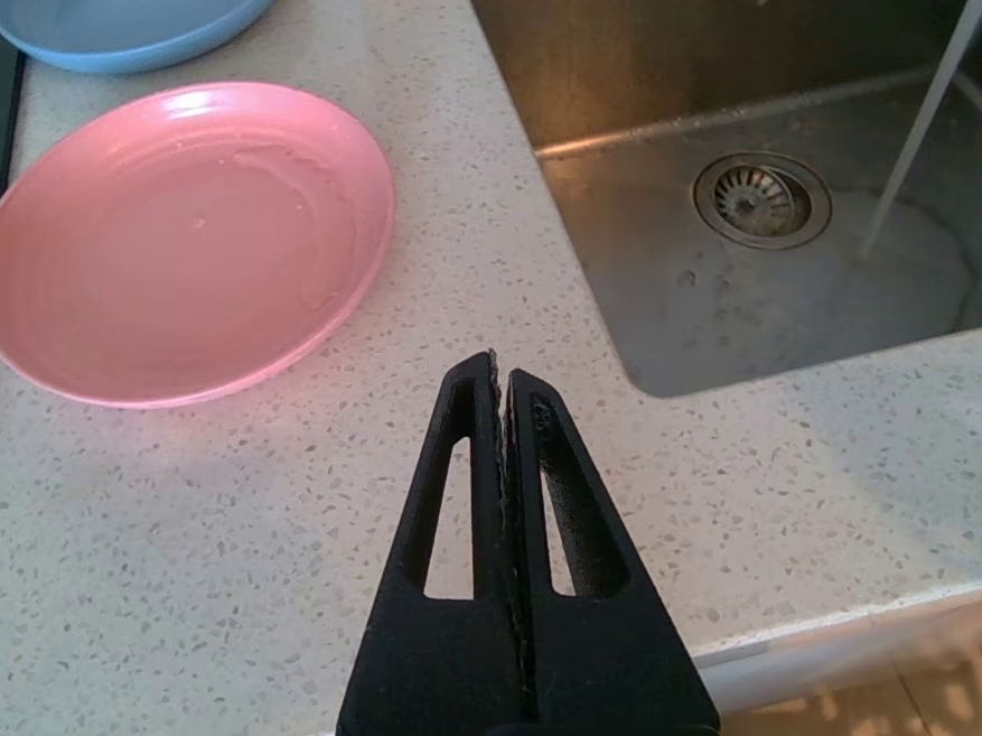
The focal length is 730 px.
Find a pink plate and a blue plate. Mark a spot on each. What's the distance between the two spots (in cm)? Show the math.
Pink plate: pixel (179, 255), depth ≈ 36.0 cm
Blue plate: pixel (85, 35), depth ≈ 45.6 cm
Gap in the image plane ≈ 18.6 cm
Depth gap = 45.6 - 36.0 = 9.6 cm
Distance = √(gap in the image plane² + depth gap²) = √(18.6² + 9.6²) = 20.9 cm
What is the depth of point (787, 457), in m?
0.29
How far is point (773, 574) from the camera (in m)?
0.27
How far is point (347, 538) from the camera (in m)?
0.29
